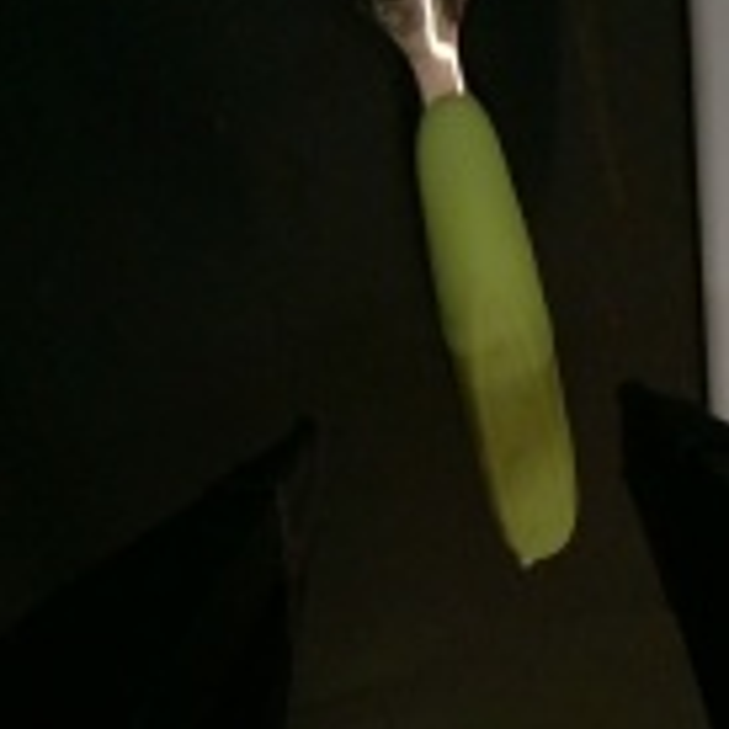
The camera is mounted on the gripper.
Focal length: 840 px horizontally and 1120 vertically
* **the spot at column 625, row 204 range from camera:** 16.5 cm
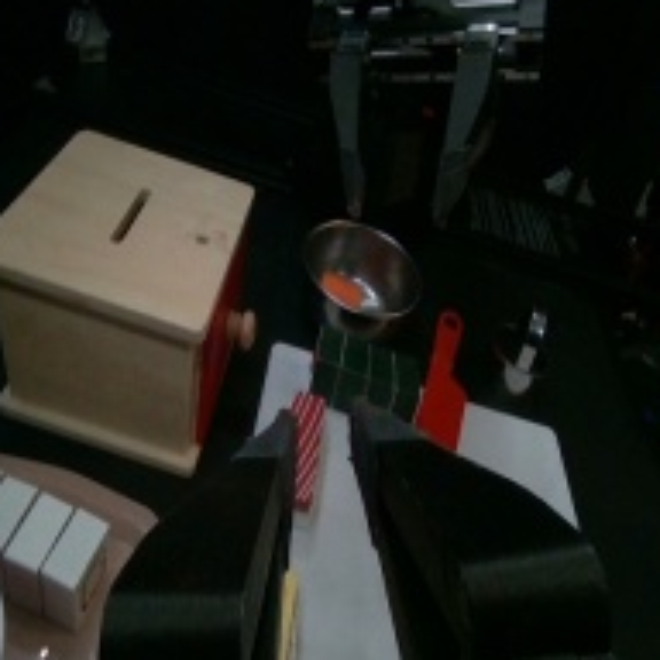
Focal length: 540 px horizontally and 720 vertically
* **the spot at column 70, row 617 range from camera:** 29.3 cm
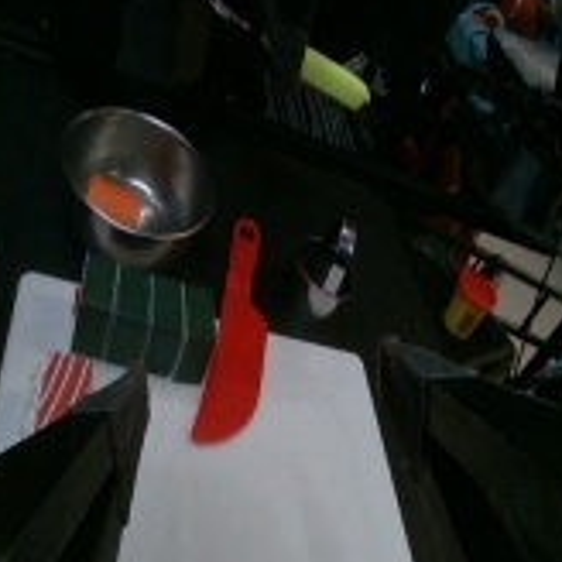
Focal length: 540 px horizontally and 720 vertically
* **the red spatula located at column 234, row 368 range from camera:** 38.2 cm
